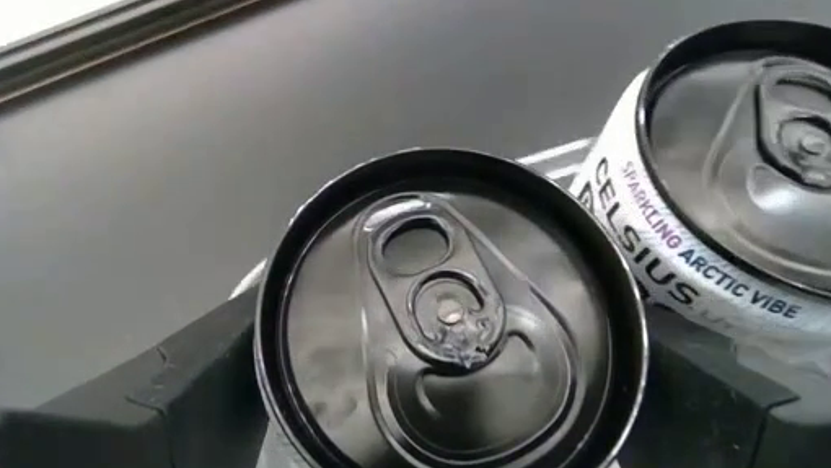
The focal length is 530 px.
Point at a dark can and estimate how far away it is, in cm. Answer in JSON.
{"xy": [453, 328], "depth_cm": 8.0}
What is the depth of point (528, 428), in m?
0.076
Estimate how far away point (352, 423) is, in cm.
7.8
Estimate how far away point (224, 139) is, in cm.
29.8
